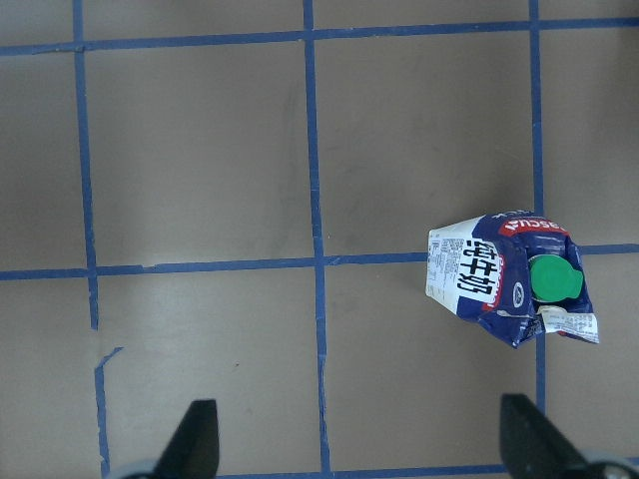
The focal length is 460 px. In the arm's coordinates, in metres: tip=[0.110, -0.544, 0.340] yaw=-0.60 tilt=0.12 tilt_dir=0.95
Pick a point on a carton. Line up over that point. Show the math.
Carton: pixel (504, 279)
Going straight down, the gripper lands at: (334, 295)
Gap right in the picture ≈ 0.123 m
Gap up in the picture ≈ 0.026 m
Picture right, in the arm's axes = (cos(yaw), sin(yaw)) = (cos(-0.60), sin(-0.60)) = (0.825, -0.565)
Picture up, in the arm's axes = (-sin(yaw), cos(yaw)) = (0.565, 0.825)
Move = gap right * picture right + gap up * picture up = 0.123 * (0.825, -0.565) + 0.026 * (0.565, 0.825) = (0.116, -0.048) m
New position = tip + move = (0.110, -0.544) + (0.116, -0.048) = (0.226, -0.592) m
Length of the move = sqrt(0.116^2 + (-0.048)^2) = 0.126 m
Lined up before moving (within 0.02 m)? 0.126 >= 0.02, so no
